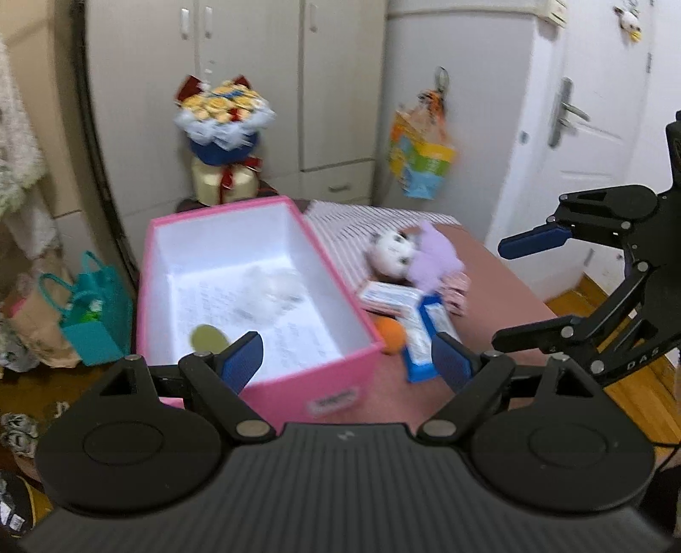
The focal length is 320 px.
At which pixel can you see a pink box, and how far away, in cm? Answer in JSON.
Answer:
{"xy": [336, 278], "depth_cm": 32.2}

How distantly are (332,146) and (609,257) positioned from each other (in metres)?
1.49

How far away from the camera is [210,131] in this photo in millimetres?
660

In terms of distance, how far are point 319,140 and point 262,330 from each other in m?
0.93

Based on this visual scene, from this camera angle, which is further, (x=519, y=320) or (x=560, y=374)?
(x=519, y=320)

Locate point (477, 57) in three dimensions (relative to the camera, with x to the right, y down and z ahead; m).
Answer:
(0.378, -0.579, 0.703)

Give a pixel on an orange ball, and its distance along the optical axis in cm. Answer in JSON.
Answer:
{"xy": [391, 334], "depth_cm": 35.8}

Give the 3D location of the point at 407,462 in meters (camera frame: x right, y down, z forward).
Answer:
(0.011, 0.035, 0.047)

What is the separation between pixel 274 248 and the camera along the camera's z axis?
48.5 cm

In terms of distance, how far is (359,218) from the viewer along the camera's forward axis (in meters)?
0.65

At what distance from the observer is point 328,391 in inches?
10.15

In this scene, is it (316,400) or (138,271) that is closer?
(316,400)

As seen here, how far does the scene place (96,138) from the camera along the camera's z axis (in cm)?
71.1

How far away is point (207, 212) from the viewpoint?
406mm

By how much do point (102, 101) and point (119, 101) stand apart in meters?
0.06

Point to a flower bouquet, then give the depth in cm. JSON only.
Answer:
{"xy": [223, 127], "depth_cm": 67.4}

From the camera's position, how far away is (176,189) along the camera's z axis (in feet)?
3.10

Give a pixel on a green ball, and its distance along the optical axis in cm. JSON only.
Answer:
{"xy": [207, 338], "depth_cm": 33.5}

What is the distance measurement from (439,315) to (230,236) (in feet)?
1.02

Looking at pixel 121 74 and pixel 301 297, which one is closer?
pixel 301 297

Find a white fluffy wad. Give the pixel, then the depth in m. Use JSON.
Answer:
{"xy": [272, 291], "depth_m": 0.379}

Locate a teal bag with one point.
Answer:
(95,314)

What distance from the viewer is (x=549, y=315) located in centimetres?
43.6
